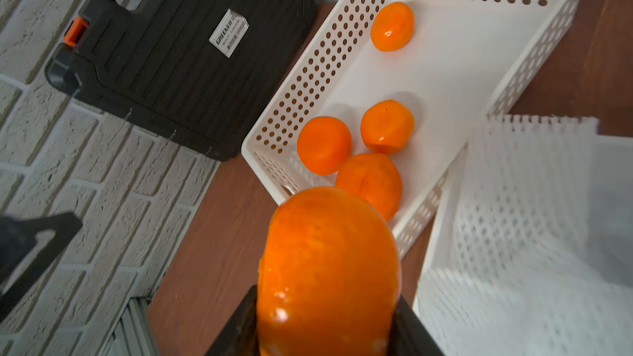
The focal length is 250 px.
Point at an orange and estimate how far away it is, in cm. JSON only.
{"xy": [329, 270], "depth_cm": 7.0}
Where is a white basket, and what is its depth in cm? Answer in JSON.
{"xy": [483, 43], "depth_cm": 28.5}
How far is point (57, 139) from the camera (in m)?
0.393
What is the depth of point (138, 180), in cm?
48.7
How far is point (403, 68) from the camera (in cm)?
33.7
